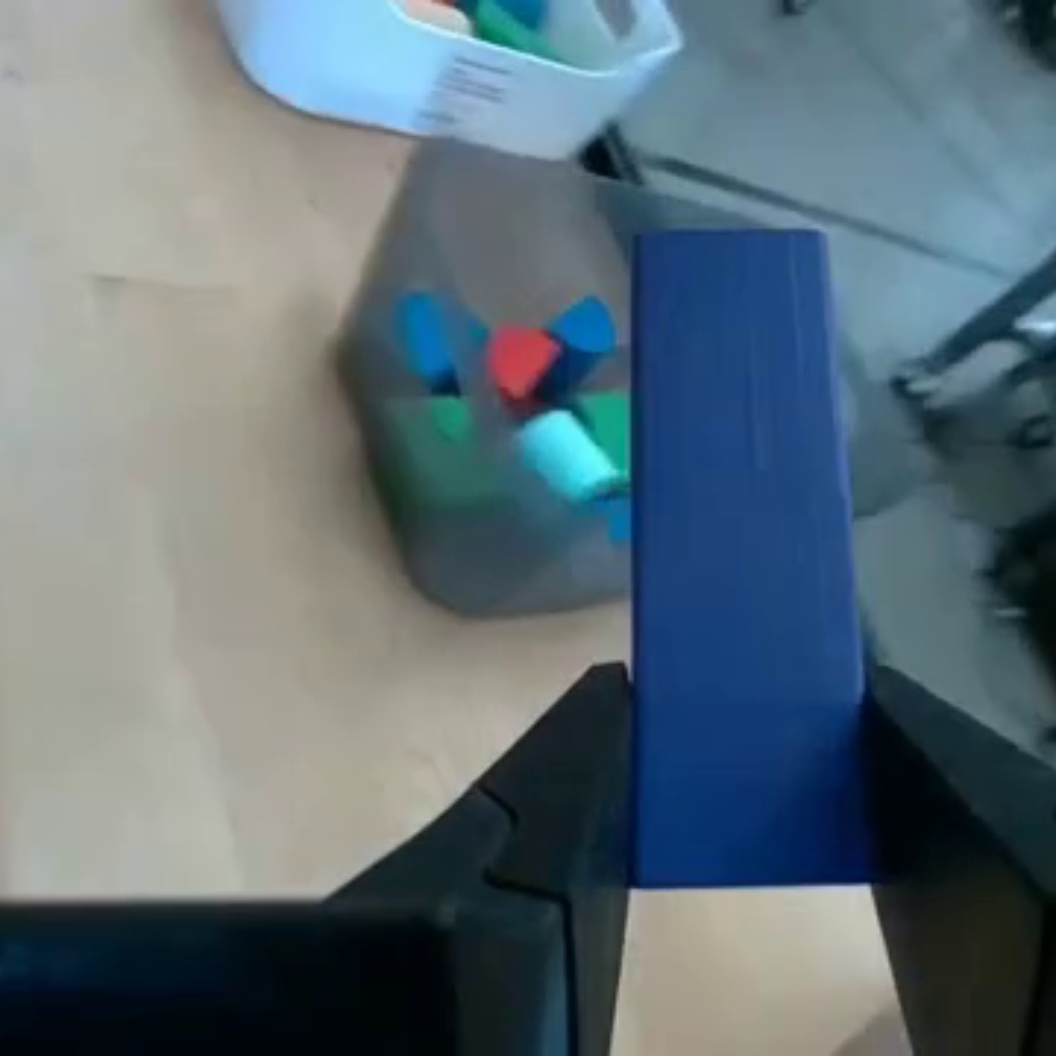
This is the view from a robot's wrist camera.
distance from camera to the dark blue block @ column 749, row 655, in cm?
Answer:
9.9 cm
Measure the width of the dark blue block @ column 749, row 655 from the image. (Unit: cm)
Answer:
2.3 cm
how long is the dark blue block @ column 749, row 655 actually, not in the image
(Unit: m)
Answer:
0.075 m
